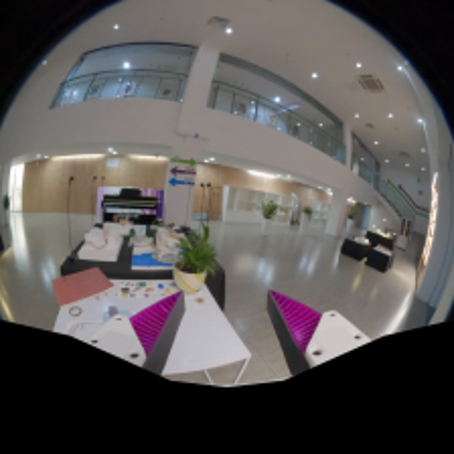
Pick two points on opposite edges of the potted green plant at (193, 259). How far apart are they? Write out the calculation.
Actual size ~ 26.1 cm
Edge pixels: (186, 238), (202, 286)
Size in the image = sqrt((202 - 186)**2 + (286 - 238)**2) = 51 px
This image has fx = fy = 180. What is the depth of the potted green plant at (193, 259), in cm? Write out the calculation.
Distance = focal length * actual size / size in the image = 180 * 26.1 / 51 = 92.1 cm
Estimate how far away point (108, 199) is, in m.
3.34
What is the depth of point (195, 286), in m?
0.86
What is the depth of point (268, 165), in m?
4.62
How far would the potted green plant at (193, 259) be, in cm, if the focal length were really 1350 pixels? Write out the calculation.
Distance = focal length * actual size / size in the image = 1350 * 26.1 / 51 = 690.9 cm
